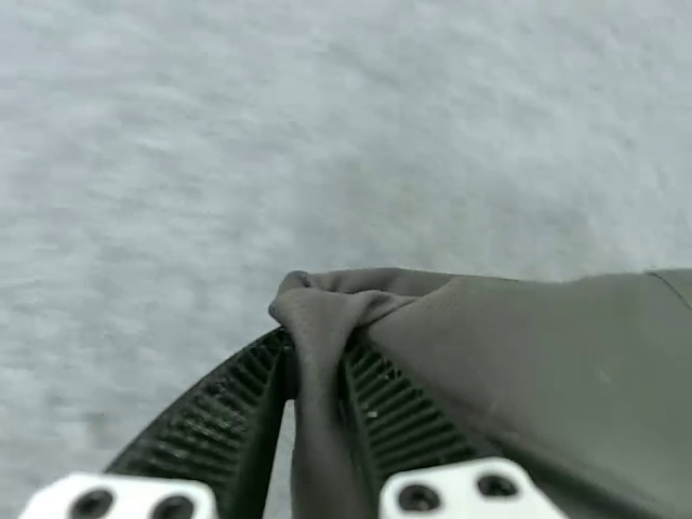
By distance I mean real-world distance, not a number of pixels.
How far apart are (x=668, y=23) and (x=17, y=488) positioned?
471mm

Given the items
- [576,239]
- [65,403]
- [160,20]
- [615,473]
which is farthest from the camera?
[576,239]

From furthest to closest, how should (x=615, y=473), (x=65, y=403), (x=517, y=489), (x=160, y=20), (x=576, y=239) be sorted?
1. (x=576, y=239)
2. (x=160, y=20)
3. (x=65, y=403)
4. (x=615, y=473)
5. (x=517, y=489)

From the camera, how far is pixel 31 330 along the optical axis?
210 mm

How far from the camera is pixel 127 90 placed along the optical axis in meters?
0.24

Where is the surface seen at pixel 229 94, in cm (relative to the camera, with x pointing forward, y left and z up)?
(24.9, 5.2, 8.1)

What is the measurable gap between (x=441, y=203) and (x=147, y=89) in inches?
6.38

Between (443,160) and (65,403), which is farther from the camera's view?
(443,160)

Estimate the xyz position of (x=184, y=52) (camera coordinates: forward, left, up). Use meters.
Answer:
(0.247, 0.074, 0.101)

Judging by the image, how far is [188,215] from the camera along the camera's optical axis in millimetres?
235

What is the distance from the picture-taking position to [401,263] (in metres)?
0.26

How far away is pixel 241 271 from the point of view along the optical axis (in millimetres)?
237

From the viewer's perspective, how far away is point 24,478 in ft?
0.66

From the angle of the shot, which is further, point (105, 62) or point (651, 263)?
point (651, 263)

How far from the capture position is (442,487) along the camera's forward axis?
0.235 feet

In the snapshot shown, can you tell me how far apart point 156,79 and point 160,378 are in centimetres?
14.3

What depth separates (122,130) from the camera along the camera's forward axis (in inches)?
9.19

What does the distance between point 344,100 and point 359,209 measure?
61 mm

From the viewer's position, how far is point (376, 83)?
0.897 ft

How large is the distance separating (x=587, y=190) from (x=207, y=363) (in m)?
0.24

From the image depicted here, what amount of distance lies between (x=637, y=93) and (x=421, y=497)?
34.7cm

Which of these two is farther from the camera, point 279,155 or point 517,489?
point 279,155

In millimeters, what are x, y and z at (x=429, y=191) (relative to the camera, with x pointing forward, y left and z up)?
(272, -54, 35)
